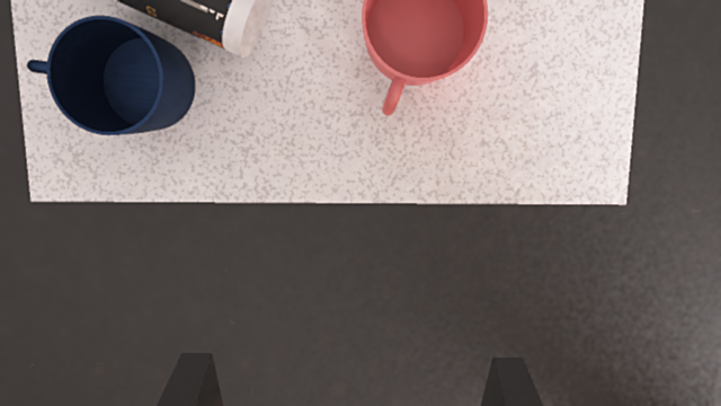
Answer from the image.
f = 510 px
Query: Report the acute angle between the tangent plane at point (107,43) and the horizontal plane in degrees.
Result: 88
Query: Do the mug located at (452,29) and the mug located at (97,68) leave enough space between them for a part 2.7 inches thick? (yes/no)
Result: Yes.
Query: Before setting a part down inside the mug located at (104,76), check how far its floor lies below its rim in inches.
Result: 2.9
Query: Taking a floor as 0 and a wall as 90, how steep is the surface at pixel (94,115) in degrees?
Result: 89
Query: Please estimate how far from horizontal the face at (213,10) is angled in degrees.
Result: 13
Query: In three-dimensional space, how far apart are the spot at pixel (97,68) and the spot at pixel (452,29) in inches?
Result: 12.1
